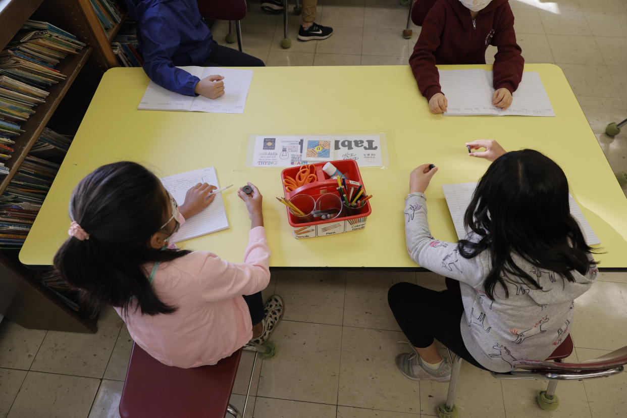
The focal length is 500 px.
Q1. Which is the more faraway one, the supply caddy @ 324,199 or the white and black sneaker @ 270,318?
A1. white and black sneaker

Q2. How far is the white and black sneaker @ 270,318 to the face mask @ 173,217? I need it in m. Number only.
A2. 0.76

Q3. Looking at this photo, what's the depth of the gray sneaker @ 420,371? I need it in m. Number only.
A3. 1.62

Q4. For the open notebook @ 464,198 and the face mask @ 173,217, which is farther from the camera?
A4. open notebook

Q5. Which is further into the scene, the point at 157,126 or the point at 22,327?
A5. point at 22,327

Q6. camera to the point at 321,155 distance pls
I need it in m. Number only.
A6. 1.40

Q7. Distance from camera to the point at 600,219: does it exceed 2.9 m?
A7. Nope.

